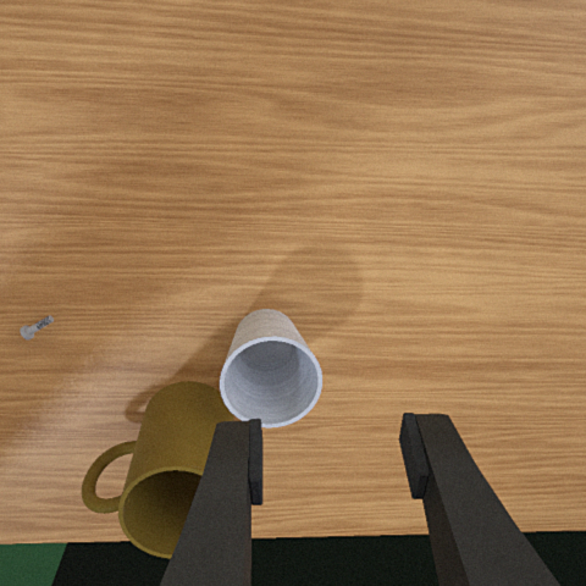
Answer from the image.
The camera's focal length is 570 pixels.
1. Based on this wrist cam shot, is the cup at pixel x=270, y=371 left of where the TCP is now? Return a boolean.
true
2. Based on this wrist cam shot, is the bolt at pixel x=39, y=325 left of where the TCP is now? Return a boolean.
true
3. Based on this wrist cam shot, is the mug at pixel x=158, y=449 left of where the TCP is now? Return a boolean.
true
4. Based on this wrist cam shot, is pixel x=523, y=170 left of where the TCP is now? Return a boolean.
false
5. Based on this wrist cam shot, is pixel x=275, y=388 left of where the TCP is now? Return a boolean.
true
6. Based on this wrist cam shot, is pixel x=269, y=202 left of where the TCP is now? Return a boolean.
true
